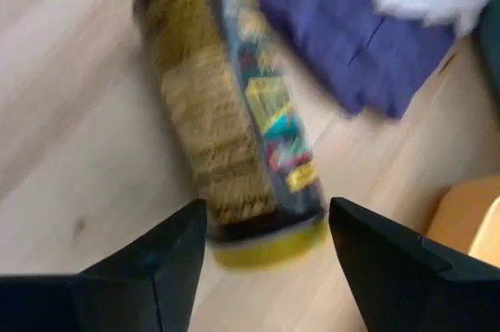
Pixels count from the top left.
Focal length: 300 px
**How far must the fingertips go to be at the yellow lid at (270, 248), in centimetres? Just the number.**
1.2

